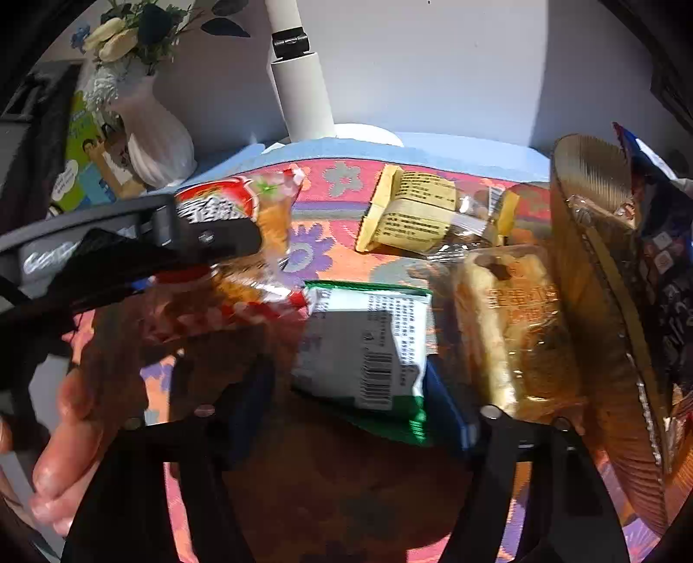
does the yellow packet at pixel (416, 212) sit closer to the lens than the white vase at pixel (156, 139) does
Yes
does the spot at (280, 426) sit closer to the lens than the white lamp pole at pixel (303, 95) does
Yes
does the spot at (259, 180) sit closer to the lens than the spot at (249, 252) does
No
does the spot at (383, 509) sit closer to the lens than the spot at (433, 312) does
Yes
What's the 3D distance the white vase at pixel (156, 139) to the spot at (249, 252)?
11.3 inches
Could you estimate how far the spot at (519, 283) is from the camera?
Close to 3.9 inches.
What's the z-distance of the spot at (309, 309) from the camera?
Roughly 4.8 inches.
